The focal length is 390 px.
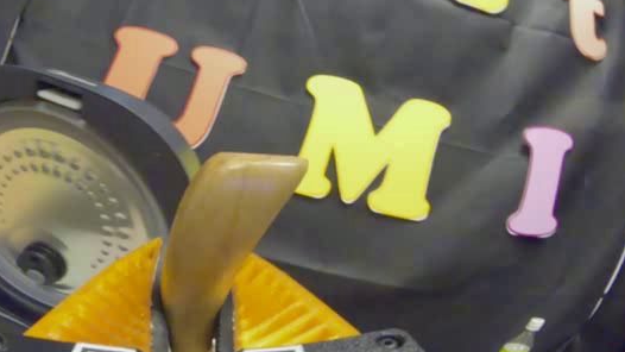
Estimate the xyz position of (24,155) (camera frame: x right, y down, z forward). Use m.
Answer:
(-0.175, -0.006, 0.187)

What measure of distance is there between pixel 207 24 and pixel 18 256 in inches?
28.83

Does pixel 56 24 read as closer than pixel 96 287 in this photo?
No

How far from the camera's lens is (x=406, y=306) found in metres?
0.826

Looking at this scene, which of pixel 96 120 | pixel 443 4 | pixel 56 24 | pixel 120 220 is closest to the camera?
pixel 96 120

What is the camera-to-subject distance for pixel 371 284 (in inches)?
32.19

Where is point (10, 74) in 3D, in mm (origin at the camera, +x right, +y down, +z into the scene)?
(-168, -59, 158)

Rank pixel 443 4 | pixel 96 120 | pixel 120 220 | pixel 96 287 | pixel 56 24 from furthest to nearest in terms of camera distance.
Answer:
pixel 443 4 > pixel 56 24 > pixel 120 220 > pixel 96 120 > pixel 96 287

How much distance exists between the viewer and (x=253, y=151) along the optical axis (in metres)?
0.800

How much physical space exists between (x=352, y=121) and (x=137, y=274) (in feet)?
2.504

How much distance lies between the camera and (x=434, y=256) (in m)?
0.836

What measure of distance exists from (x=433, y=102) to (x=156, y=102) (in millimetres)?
638

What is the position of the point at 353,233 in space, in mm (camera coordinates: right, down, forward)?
(94, 142, 825)

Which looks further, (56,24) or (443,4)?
(443,4)

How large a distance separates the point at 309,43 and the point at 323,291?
623 millimetres

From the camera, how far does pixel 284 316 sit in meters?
0.100

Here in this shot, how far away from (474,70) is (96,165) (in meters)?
0.917

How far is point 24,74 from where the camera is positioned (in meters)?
0.159

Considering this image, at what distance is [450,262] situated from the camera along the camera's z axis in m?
0.837

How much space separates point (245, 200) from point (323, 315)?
1.77 inches

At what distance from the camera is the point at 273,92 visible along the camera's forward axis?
0.814 metres

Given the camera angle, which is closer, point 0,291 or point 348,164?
point 0,291

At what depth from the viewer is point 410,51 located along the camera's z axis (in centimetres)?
85.9
